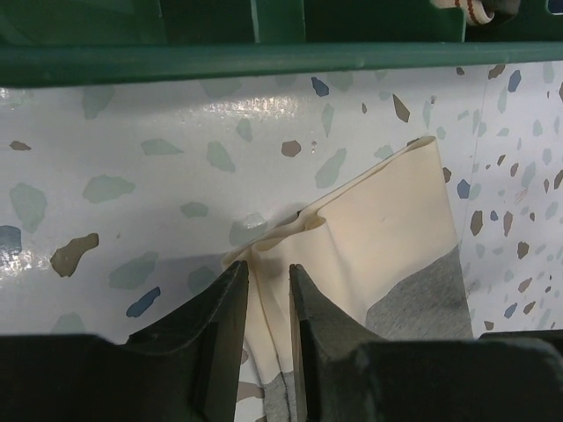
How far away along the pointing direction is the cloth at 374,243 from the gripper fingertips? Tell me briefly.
3.8 cm.

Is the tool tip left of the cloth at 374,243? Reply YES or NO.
YES

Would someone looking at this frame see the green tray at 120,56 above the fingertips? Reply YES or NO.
YES.

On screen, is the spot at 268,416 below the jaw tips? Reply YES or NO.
YES.

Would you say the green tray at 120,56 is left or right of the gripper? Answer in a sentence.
I'm going with left.

